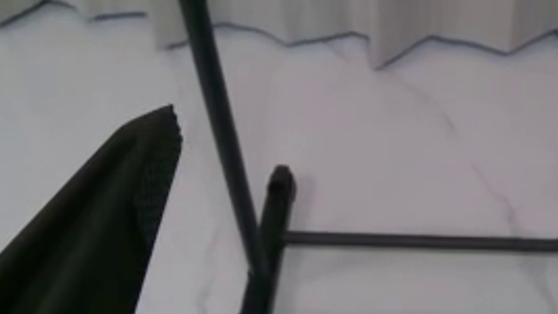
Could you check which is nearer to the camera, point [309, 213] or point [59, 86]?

point [309, 213]

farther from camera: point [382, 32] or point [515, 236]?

point [382, 32]

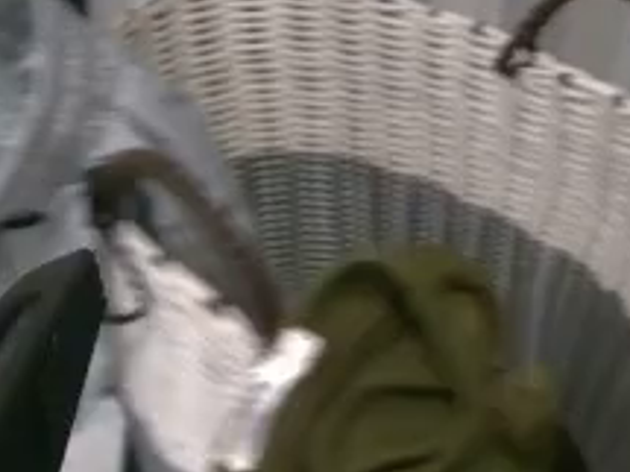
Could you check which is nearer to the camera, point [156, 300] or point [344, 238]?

point [156, 300]

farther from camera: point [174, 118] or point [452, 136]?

point [452, 136]

